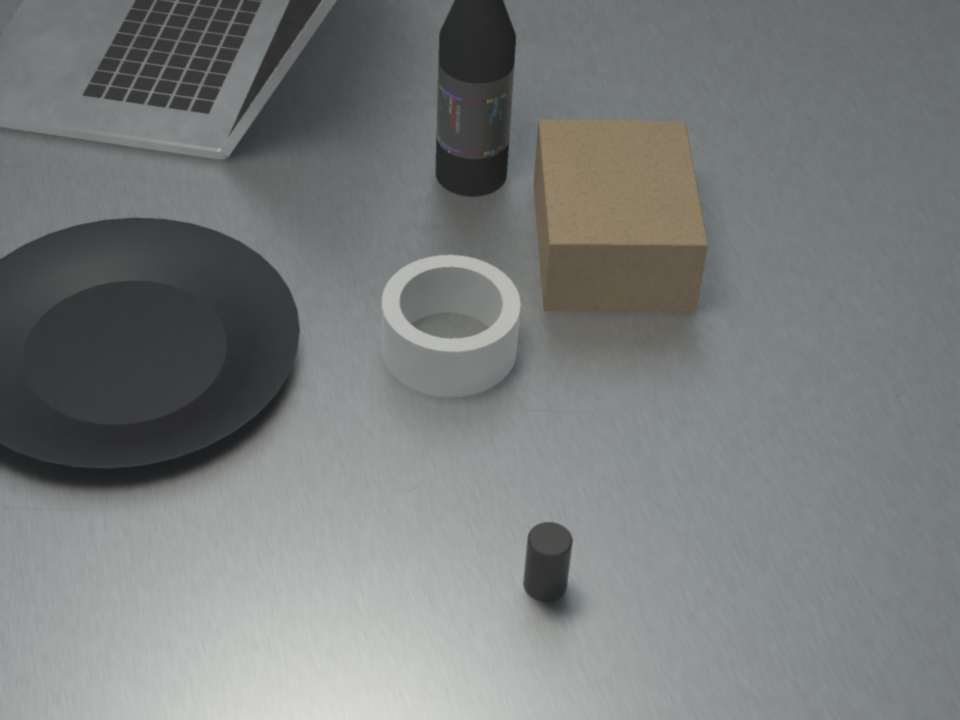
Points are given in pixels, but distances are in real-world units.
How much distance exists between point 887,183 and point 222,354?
1.903 feet

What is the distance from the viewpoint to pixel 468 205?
1.424 m

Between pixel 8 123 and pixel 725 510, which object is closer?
pixel 725 510

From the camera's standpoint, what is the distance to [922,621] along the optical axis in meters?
1.151

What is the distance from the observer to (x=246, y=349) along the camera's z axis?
4.223 feet

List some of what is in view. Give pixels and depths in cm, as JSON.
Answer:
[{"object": "box", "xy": [618, 216], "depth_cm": 131.4}]

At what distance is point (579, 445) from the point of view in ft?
4.089

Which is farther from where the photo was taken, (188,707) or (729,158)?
(729,158)

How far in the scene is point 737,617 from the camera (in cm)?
114.7

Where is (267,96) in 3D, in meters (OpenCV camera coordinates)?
(-0.170, -0.211, 1.391)

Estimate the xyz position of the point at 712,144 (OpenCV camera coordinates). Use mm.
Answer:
(199, -185, 1492)

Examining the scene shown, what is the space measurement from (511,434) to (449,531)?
0.100 meters

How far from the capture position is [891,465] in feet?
4.085

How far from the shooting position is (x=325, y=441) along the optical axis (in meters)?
1.239

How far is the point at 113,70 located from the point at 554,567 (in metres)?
0.657

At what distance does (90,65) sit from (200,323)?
13.06 inches

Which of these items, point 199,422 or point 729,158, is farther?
point 729,158

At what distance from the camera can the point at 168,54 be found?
152.8 centimetres
